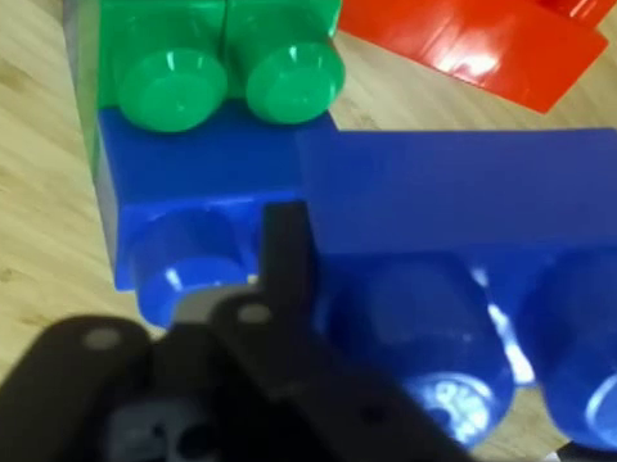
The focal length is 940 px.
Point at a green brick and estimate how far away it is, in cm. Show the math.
Position in the image: (282, 58)
Opposite edges: (227, 30), (339, 8)
Size in pixels = sqrt((339 - 227)^2 + (30 - 8)^2) = 114 px
True size: about 3.1 cm
Depth = focal length * true size / size in pixels = 940 * 3.1 / 114 = 25.6 cm
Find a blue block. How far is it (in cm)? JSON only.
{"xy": [527, 225], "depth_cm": 15.2}
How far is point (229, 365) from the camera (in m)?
0.113
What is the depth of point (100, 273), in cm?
41.4
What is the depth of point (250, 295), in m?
0.124
